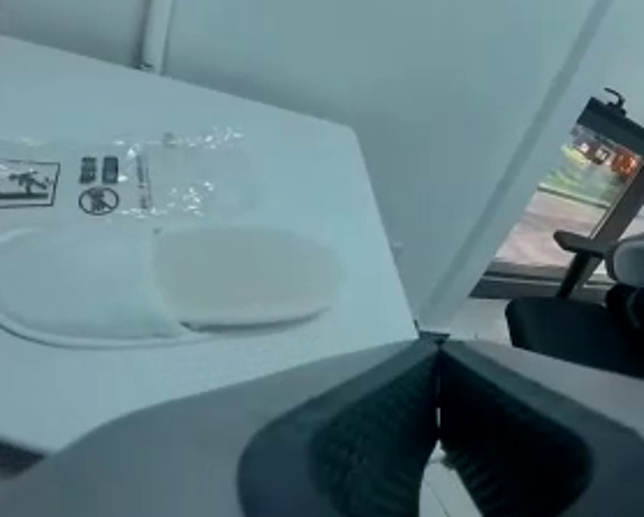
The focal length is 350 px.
Depth of the spot at x=591, y=216 minus depth of the spot at x=137, y=128 (millimeters)? Reply in plain English. -> Around 1090 millimetres, I think.
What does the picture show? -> A white slipper and a clear plastic wrapper with printed symbols lie on a white table in front of a gripper, with a black chair and a window in the background.
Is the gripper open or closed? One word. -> Closed
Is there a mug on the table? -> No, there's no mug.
